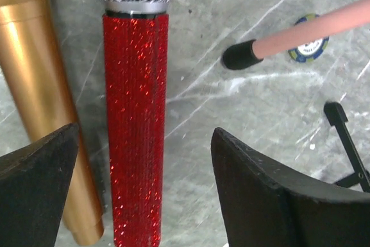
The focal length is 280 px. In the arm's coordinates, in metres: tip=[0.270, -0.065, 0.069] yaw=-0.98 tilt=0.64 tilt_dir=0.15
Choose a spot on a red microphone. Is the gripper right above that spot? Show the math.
Red microphone: at (134, 135)
Where the gripper would land: (135, 116)
Error right in the picture ≈ 0.000 m
Error up in the picture ≈ -0.013 m
Picture right, in the arm's axes = (cos(yaw), sin(yaw)) = (cos(-0.98), sin(-0.98)) = (0.557, -0.830)
Picture up, in the arm's axes = (-sin(yaw), cos(yaw)) = (0.830, 0.557)
Move = error right × picture right + error up × picture up = 0.000 × (0.557, -0.830) + (-0.013) × (0.830, 0.557) = (-0.011, -0.007) m
Goal = tip + move = (0.270, -0.065) + (-0.011, -0.007) = (0.259, -0.072) m
Length of the move = √((-0.011)² + (-0.007)²) = 0.013 m
Lined up (within 0.02 m)? 0.013 < 0.02, so yes
